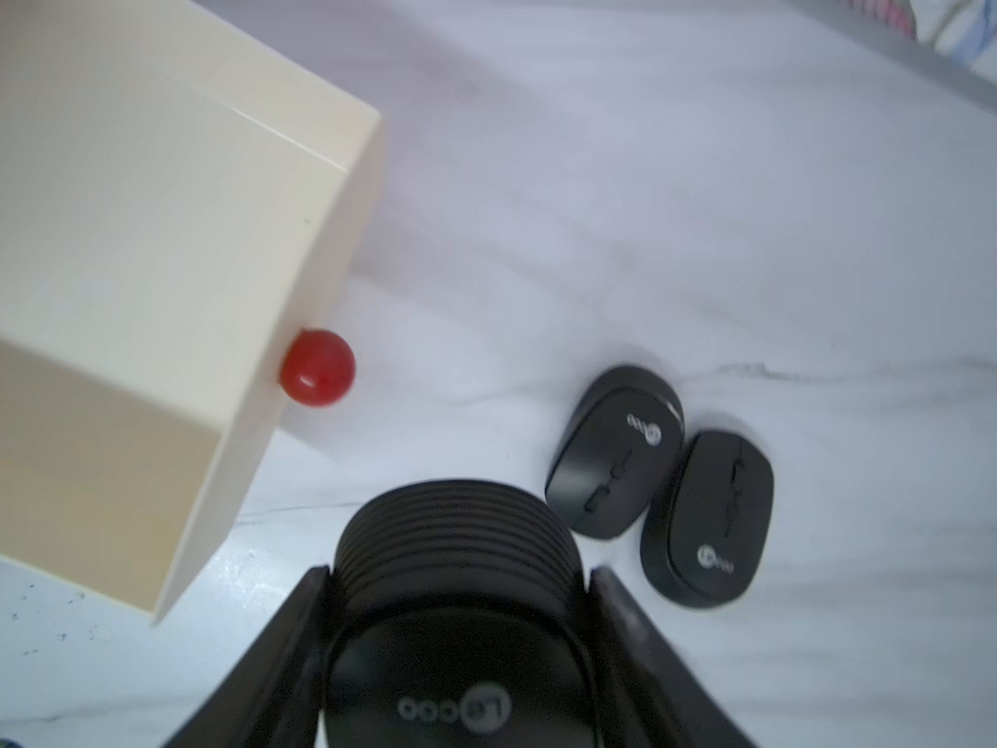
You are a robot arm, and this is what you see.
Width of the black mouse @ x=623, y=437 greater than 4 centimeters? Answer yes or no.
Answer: Yes
